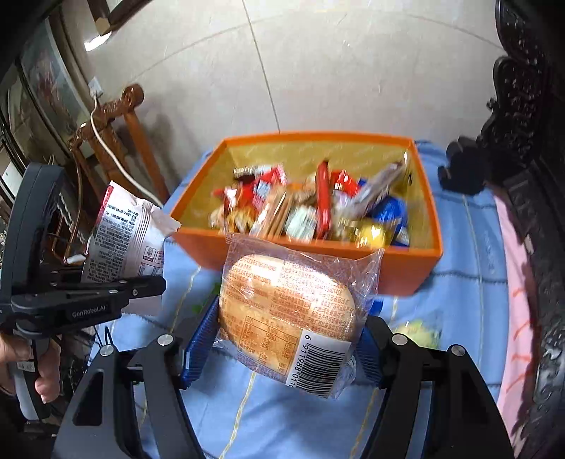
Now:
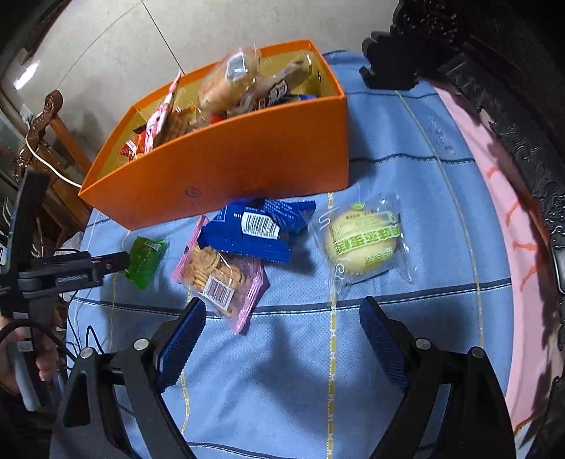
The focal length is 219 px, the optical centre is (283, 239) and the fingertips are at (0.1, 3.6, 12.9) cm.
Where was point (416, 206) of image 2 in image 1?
[454, 323]
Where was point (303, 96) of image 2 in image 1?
[392, 200]
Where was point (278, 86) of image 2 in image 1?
[381, 194]
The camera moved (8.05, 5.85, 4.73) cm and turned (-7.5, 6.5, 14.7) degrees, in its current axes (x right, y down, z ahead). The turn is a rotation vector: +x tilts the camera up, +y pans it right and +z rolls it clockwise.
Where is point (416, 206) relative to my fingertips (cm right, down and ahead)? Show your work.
Same point in image 1: (454, 323)
Lens distortion: too large to triangulate
Depth by eye ~ 20.8 cm
Right of the camera ~ 14.8 cm
Down from the camera ~ -3.6 cm
Offset = (right, down, depth) - fingertips = (14.8, -3.6, 20.8) - (0.1, 3.6, 12.9) = (14.7, -7.2, 7.9) cm
Between the fingers? no
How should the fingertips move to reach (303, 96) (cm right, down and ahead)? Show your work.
Same point in image 1: (392, 200)
Lens distortion: too large to triangulate
Depth by eye ~ 24.6 cm
Right of the camera ~ 2.7 cm
Down from the camera ~ -19.0 cm
Offset = (right, down, depth) - fingertips = (2.7, -19.0, 24.6) - (0.1, 3.6, 12.9) = (2.6, -22.6, 11.7) cm
Between the fingers? no
